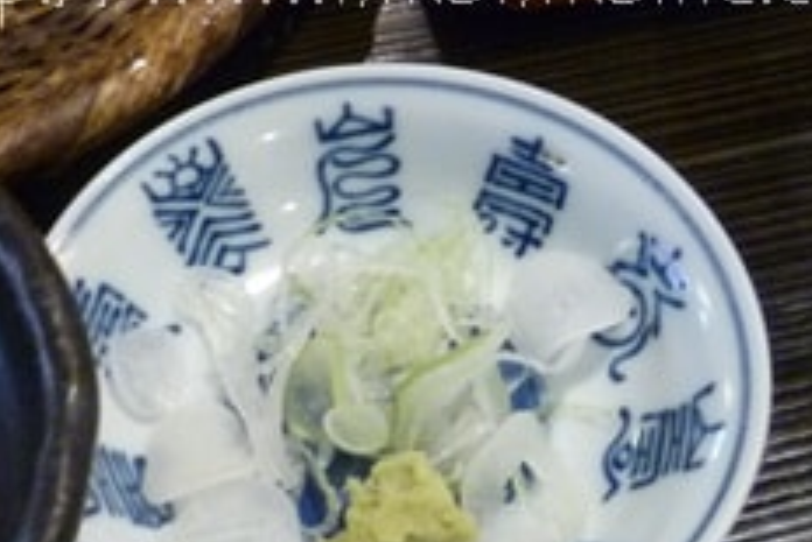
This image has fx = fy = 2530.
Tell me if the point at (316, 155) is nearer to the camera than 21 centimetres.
Nope.
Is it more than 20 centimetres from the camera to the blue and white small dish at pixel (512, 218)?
Yep.
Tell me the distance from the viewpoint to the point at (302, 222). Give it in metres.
0.397 metres.
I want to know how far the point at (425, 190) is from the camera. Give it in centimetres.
39.9 centimetres.
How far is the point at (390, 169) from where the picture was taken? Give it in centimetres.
39.8 centimetres.
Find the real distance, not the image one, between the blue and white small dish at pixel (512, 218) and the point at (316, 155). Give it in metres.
0.032 metres.
